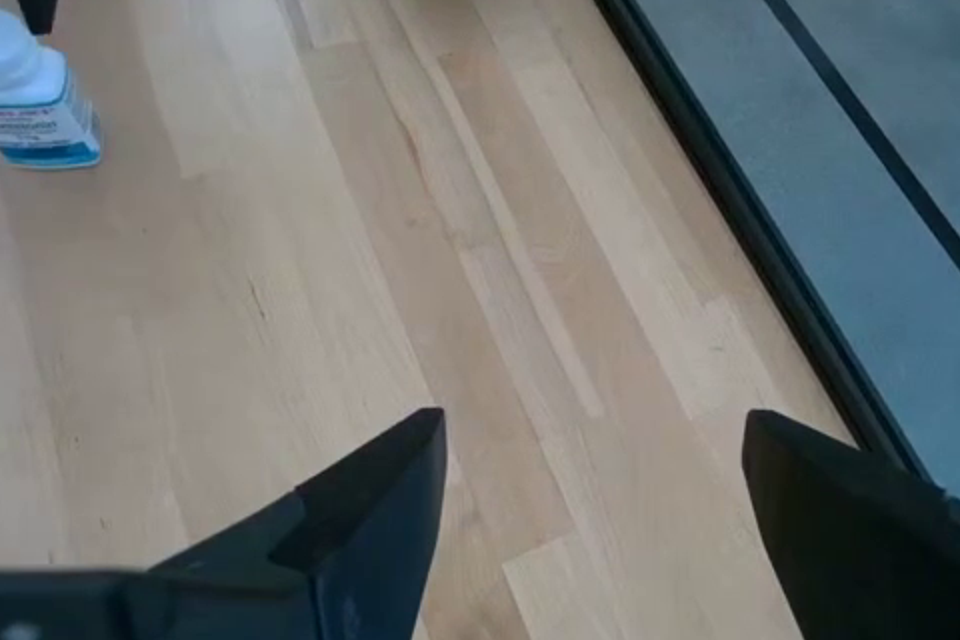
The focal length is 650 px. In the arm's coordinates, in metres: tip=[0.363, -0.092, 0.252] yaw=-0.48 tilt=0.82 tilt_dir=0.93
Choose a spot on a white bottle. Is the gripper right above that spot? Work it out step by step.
White bottle: at (15, 91)
Going straight down, the gripper lands at: (467, 574)
Error right in the image ~ -0.251 m
Error up in the image ~ 0.221 m
Image right, in the arm's axes = (cos(yaw), sin(yaw)) = (cos(-0.48), sin(-0.48)) = (0.887, -0.462)
Image up, in the arm's axes = (-sin(yaw), cos(yaw)) = (0.462, 0.887)
Move = error right * image right + error up * image up = -0.251 * (0.887, -0.462) + 0.221 * (0.462, 0.887) = (-0.121, 0.312) m
Target = tip + move = (0.363, -0.092) + (-0.121, 0.312) = (0.242, 0.220) m
Length of the move = sqrt((-0.121)**2 + 0.312**2) = 0.335 m
Lined up (within 0.02 m)? 0.335 >= 0.02, so no
